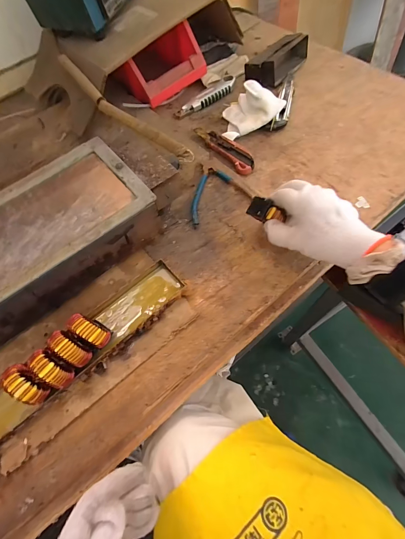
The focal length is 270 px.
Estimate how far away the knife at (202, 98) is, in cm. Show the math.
Opposite edges: (175, 117), (236, 78)
Physical span parallel to the image plane ~ 15.6 cm
Span in the image = sqrt((236 - 175)**2 + (117 - 78)**2) = 72 px
Distance = focal length * physical span / span in the image = 270 * 15.6 / 72 = 58.5 cm
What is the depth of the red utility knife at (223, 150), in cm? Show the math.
Opposite edges: (196, 128), (250, 174)
Physical span parallel to the image plane ~ 13.5 cm
Span in the image = sqrt((250 - 196)**2 + (174 - 128)**2) = 71 px
Distance = focal length * physical span / span in the image = 270 * 13.5 / 71 = 51.3 cm
